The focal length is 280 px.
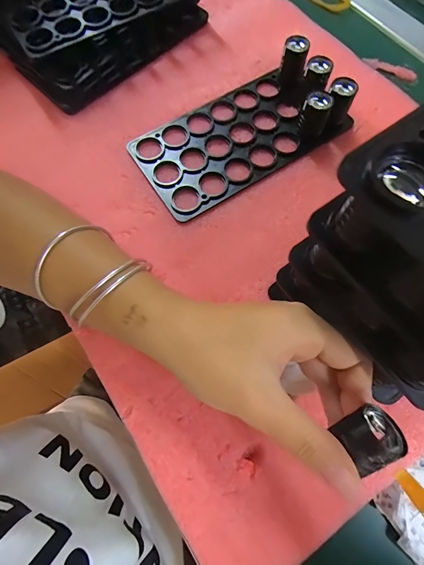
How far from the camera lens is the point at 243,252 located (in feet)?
0.76

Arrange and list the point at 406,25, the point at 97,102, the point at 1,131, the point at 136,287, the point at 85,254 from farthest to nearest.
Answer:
the point at 406,25, the point at 97,102, the point at 1,131, the point at 85,254, the point at 136,287

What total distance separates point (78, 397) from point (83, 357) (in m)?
0.25

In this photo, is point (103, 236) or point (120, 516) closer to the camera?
point (103, 236)

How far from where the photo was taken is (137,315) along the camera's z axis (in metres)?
0.16

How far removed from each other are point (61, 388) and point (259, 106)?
749 mm

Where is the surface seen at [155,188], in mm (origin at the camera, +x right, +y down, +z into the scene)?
(-49, -82, 246)

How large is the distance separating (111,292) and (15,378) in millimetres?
668

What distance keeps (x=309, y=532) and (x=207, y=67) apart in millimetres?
397

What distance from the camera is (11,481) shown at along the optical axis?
0.22 metres

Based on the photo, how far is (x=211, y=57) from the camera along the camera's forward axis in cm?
29.7

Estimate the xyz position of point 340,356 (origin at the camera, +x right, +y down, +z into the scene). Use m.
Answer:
(0.067, 0.039, 0.148)

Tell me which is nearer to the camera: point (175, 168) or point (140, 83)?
point (175, 168)

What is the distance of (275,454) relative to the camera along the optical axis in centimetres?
18.6

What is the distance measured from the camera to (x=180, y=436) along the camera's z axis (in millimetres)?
189

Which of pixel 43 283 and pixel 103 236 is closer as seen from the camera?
pixel 43 283

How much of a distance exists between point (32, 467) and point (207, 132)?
1.092 feet

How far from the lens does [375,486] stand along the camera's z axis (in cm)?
17.7

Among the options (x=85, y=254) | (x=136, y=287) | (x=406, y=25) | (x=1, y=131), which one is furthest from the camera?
(x=406, y=25)

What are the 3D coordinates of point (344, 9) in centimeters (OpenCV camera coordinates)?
(15.8, -32.4, 33.5)

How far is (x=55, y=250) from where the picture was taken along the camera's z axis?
17.2 centimetres

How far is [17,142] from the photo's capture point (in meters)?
0.28

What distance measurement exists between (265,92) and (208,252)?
0.18 m
